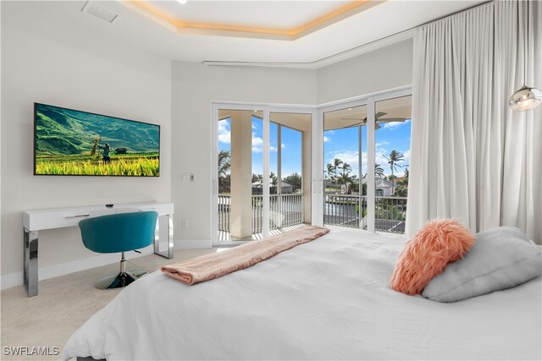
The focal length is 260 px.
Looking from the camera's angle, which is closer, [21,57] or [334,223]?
[21,57]

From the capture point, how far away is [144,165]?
140 inches

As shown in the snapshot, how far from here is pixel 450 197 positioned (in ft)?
9.03

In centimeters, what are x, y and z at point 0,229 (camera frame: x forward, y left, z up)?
(251, 259, -47)

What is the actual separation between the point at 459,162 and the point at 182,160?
3.53 m

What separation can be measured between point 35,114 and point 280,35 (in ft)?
9.40

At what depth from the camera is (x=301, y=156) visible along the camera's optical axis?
14.6 ft

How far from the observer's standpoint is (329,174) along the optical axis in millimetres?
4320

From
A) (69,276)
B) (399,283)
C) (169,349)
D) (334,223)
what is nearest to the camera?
(169,349)

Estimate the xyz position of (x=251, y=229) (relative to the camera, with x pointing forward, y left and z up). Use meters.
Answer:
(4.33, 0.33, -0.81)

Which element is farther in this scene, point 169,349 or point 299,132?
point 299,132

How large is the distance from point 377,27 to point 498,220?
2.39m

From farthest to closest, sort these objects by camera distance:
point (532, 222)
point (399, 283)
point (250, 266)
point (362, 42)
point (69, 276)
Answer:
point (362, 42) > point (69, 276) > point (532, 222) > point (250, 266) > point (399, 283)

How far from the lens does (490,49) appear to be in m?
2.54

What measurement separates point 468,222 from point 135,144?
3.97 metres

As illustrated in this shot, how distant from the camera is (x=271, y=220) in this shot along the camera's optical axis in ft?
14.4

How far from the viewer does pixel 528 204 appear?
2289 mm

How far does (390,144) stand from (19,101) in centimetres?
432

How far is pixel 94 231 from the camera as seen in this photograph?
7.88 feet

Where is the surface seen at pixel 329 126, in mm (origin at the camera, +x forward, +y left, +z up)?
(4348, -964, 900)

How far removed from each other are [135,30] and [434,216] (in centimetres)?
408

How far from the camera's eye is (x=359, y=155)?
13.0 feet

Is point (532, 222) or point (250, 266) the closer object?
point (250, 266)
